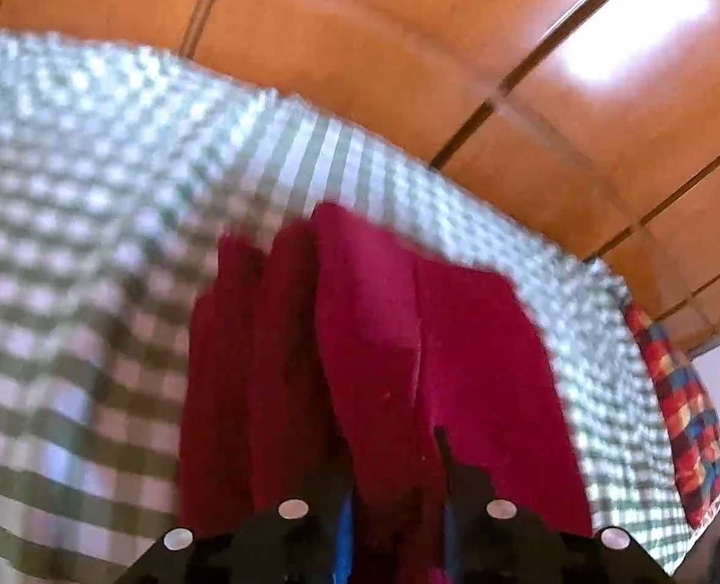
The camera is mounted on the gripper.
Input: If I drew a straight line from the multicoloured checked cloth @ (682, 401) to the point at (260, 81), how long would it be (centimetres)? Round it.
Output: 85
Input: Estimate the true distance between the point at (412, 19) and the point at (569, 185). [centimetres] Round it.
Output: 37
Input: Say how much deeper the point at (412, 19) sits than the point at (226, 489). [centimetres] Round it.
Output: 23
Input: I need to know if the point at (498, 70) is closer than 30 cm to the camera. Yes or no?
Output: no
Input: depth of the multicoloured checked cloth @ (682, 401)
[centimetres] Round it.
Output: 48
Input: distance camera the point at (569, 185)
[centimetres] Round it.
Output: 55
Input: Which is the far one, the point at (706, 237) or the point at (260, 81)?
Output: point at (706, 237)
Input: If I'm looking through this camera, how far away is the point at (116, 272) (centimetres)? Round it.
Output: 18
